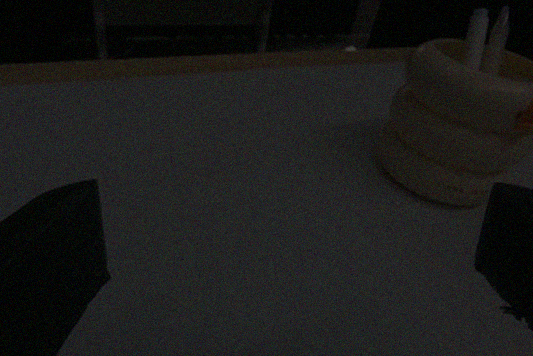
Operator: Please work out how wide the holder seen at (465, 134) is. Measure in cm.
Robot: ~9.7 cm
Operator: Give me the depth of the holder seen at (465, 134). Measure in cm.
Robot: ~25.0 cm
